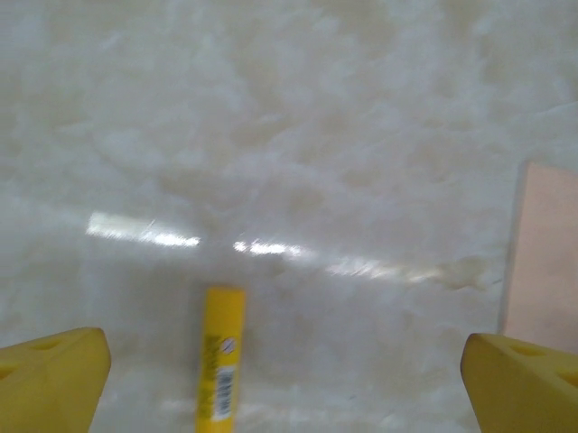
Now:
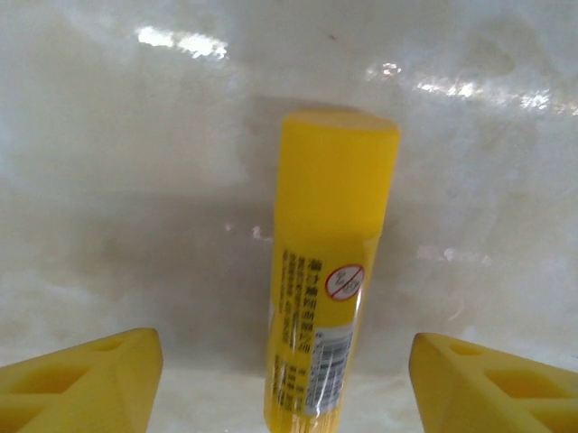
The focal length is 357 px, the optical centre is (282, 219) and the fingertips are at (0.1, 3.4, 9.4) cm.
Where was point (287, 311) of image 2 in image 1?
[206, 362]
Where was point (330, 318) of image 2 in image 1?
[223, 362]
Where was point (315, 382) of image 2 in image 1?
[218, 398]
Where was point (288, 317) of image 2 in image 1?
[206, 365]
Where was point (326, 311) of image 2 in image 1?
[221, 359]
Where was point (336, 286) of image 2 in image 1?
[225, 346]
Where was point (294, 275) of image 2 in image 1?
[208, 345]
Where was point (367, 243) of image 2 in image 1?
[236, 328]
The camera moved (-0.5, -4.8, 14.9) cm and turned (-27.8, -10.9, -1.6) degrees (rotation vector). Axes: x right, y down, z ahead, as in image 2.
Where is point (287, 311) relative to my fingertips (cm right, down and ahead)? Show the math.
Match in image 1: (206, 362)
Lens distortion: small
Without the rotation = (206, 362) rotated by (27.8, 10.9, 1.6) degrees = (278, 179)
Parallax in y = 179 − 311 = -132 px
Pixels from centre = 179 − 219 = -40 px
Depth = (focal length × move down − pixels from centre × move ahead) / parallax = (357 × (-4.8) − (-40) × 14.9) / (-132) = (-1713.6 − (-596)) / (-132) = -1117.6 / (-132) = 8.5 cm
Right of the camera = (x − centre x) × depth / focal length = (287 − 282) × 8.5 / 357 = 0.1 cm
Down from the camera = (y − centre y) × depth / focal length = (311 − 219) × 8.5 / 357 = 2.2 cm
From the fingertips = (right, down, depth) − fingertips = (0.1, 2.2, 8.5) − (0.1, 3.4, 9.4) = (0.0, -1.2, -0.9) cm
Between the fingers? maybe
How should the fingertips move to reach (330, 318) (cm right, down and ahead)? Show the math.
Match in image 1: (223, 362)
Lens distortion: small
Without the rotation = (223, 362) rotated by (27.8, 10.9, 1.6) degrees = (293, 180)
Parallax in y = 180 − 318 = -138 px
Pixels from centre = 180 − 219 = -39 px
Depth = (focal length × move down − pixels from centre × move ahead) / parallax = (357 × (-4.8) − (-39) × 14.9) / (-138) = (-1713.6 − (-581.1)) / (-138) = -1132.5 / (-138) = 8.2 cm
Right of the camera = (x − centre x) × depth / focal length = (330 − 282) × 8.2 / 357 = 1.1 cm
Down from the camera = (y − centre y) × depth / focal length = (318 − 219) × 8.2 / 357 = 2.3 cm
From the fingertips = (right, down, depth) − fingertips = (1.1, 2.3, 8.2) − (0.1, 3.4, 9.4) = (1.0, -1.1, -1.2) cm
Between the fingers? maybe
